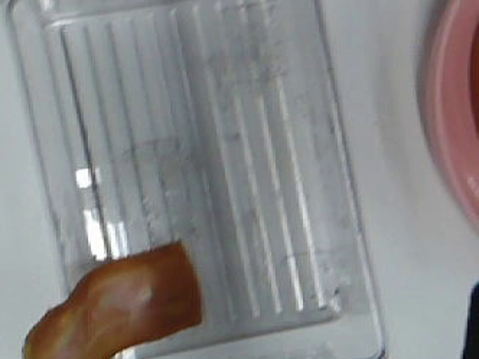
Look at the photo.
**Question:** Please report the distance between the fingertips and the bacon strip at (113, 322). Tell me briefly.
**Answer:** From the end effector fingertips to the bacon strip at (113, 322) it is 22.5 cm.

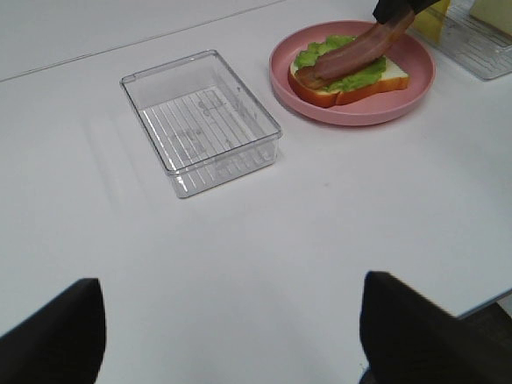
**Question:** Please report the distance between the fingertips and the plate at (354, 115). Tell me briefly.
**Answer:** From the end effector fingertips to the plate at (354, 115) it is 43.0 cm.

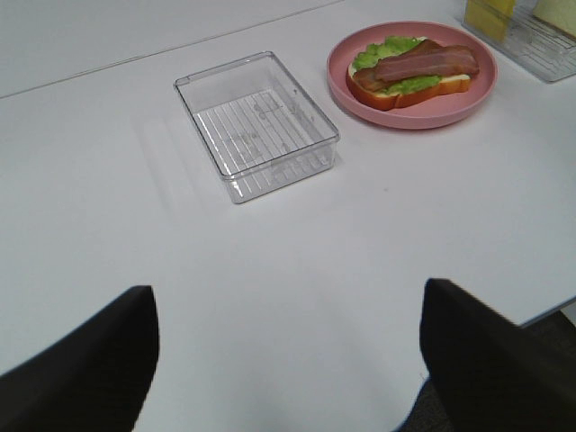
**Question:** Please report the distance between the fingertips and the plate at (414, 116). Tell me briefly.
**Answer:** From the end effector fingertips to the plate at (414, 116) it is 43.1 cm.

